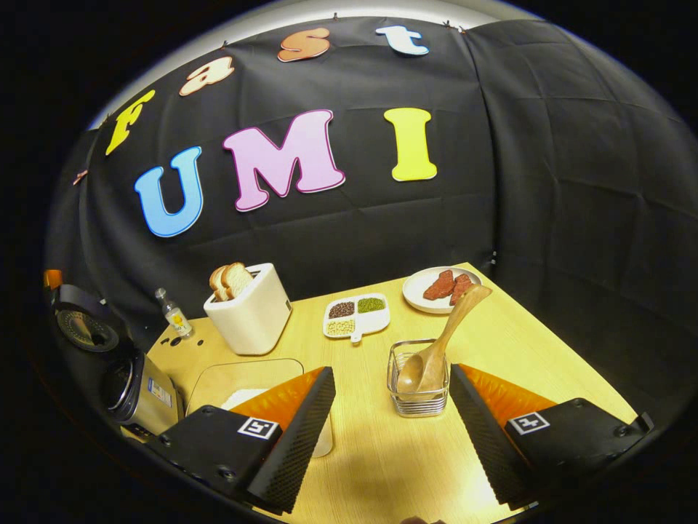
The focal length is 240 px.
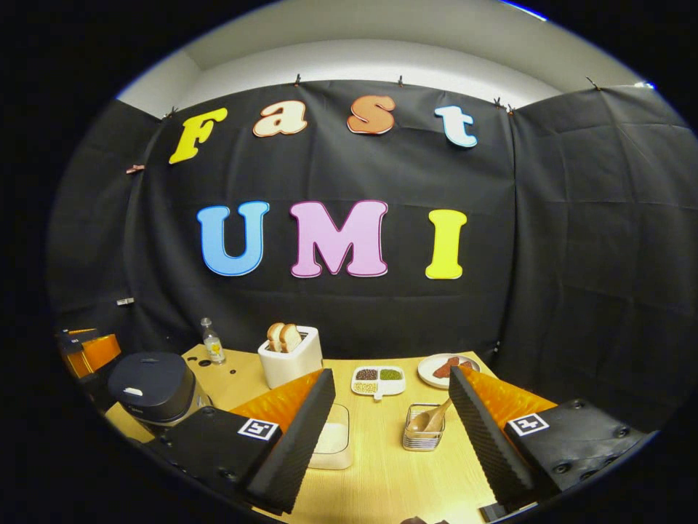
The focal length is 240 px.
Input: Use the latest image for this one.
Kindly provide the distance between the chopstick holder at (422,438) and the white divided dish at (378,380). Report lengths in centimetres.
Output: 31.9 centimetres
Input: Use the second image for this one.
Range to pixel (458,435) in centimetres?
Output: 33.0 centimetres
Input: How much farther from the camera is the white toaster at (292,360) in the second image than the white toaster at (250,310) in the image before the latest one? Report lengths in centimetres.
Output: 8.3 centimetres
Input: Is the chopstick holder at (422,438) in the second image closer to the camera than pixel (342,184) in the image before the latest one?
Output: Yes
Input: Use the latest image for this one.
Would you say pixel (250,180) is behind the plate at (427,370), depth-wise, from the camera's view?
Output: Yes
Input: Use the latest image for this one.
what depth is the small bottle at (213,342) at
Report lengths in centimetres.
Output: 66.1 centimetres
